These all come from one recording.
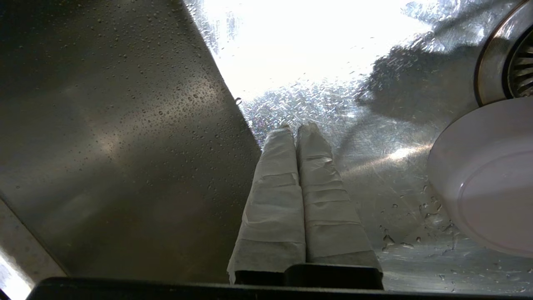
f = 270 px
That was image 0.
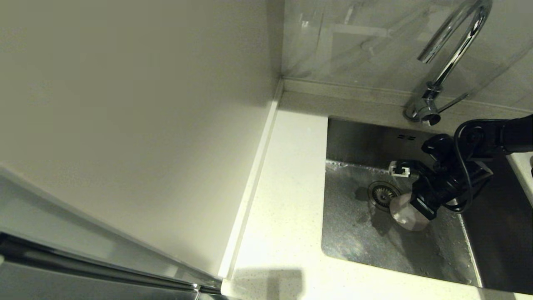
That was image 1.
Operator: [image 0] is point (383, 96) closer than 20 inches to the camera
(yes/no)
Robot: Yes.
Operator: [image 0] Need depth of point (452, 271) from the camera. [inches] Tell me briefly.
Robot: Looking through the camera, point (452, 271) is about 11.2 inches away.
